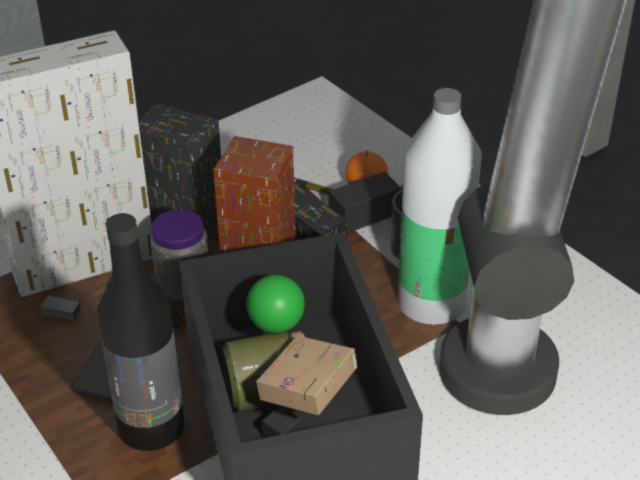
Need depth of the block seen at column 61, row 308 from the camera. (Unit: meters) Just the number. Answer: 1.5
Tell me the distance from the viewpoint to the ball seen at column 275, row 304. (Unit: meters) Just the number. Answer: 1.3
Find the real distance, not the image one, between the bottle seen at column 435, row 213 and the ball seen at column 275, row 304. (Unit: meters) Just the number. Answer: 0.2
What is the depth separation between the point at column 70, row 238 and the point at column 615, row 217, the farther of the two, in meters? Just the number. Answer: 1.1
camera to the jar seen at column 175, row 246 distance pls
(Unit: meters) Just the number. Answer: 1.4
